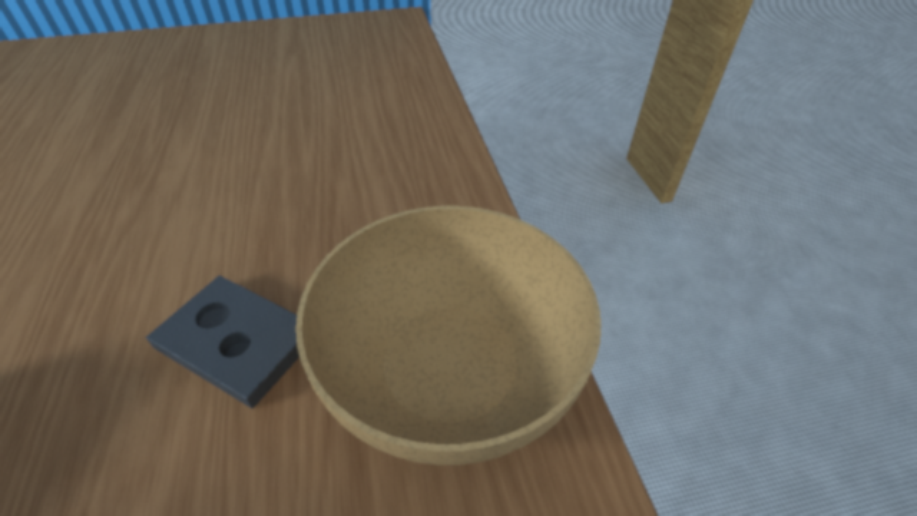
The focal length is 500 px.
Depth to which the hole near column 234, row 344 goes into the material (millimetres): 10
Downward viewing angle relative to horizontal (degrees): 46
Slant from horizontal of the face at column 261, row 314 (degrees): 0
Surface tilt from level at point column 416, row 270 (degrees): 46
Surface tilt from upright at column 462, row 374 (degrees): 90
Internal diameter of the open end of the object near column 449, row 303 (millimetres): 131
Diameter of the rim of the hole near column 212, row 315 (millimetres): 18
